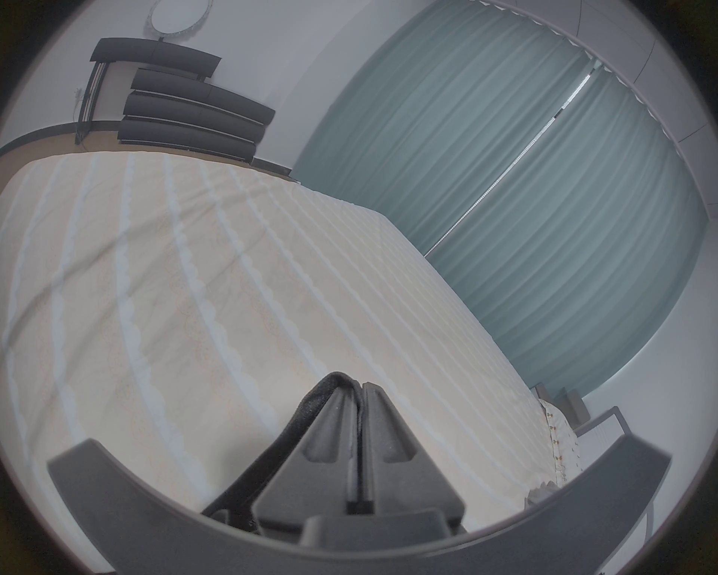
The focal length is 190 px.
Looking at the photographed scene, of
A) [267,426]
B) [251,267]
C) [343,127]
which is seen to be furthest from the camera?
[343,127]

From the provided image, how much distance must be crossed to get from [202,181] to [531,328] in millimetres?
1689

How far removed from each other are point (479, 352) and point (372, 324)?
50.9 cm

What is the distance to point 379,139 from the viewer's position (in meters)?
1.333

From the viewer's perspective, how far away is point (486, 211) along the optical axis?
1.067 metres

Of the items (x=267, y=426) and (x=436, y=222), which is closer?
(x=267, y=426)

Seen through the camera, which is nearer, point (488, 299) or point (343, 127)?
point (488, 299)

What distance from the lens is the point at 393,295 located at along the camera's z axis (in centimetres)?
45.6

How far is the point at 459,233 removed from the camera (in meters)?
1.181

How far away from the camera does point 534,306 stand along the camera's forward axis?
0.986 meters

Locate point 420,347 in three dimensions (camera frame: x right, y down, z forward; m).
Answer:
(0.127, 0.120, 0.372)

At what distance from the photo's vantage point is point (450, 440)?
24.2 centimetres

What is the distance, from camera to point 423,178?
4.061 feet

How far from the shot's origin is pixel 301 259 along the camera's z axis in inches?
12.63

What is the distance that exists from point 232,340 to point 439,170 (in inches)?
58.96

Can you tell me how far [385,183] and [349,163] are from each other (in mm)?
417

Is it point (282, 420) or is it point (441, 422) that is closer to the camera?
point (282, 420)

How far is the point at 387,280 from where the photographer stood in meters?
0.491

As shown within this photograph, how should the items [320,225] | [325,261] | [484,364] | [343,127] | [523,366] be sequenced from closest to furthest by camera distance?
[325,261] → [320,225] → [484,364] → [523,366] → [343,127]

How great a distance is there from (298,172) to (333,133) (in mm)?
566

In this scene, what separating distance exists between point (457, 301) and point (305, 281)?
81.3 centimetres

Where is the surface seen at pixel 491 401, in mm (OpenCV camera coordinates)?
(361, 305, 411)

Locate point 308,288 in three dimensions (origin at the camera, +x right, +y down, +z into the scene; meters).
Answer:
(-0.073, 0.000, 0.286)
